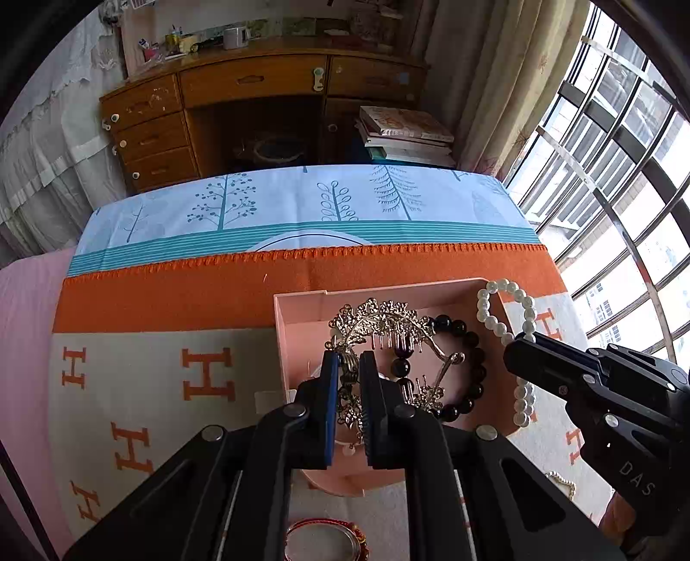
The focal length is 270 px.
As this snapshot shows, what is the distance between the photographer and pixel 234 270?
22.9 cm

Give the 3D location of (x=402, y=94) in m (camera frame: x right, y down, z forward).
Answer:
(0.206, -0.690, 0.718)

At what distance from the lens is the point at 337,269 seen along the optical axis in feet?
0.792

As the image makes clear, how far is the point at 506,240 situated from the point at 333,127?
78.3cm

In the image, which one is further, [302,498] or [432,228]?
[432,228]

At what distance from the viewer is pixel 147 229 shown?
245 mm

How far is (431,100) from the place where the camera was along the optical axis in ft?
2.317

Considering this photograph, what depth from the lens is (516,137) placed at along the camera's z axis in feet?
1.416

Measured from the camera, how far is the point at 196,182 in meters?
0.288

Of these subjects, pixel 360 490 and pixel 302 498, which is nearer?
pixel 360 490

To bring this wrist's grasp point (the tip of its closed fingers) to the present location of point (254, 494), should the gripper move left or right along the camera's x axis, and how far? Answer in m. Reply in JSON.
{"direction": "left", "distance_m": 0.020}

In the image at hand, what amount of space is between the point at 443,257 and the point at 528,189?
681 mm

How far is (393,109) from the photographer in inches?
26.34

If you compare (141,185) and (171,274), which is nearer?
(171,274)

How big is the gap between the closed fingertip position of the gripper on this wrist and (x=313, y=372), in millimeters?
65

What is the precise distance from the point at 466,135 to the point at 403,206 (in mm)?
534

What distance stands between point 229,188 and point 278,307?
0.662 ft

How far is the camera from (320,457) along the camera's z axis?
65 mm

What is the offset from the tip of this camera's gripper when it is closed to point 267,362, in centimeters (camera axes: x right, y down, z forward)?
(-5.9, 1.9, 6.4)

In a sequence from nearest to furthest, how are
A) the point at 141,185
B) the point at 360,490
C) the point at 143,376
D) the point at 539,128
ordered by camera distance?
the point at 360,490 < the point at 143,376 < the point at 539,128 < the point at 141,185

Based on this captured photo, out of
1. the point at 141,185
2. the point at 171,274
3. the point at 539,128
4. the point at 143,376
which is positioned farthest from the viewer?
the point at 141,185

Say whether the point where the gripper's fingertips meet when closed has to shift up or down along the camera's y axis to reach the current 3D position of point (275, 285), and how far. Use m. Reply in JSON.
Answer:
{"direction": "up", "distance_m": 0.041}

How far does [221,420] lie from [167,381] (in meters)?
0.058

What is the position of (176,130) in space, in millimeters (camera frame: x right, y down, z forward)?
(-602, -583, 682)

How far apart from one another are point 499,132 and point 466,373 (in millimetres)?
570

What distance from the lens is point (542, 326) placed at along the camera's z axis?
238 millimetres

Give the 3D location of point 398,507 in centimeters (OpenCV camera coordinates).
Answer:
(4.2, 16.2, 14.9)
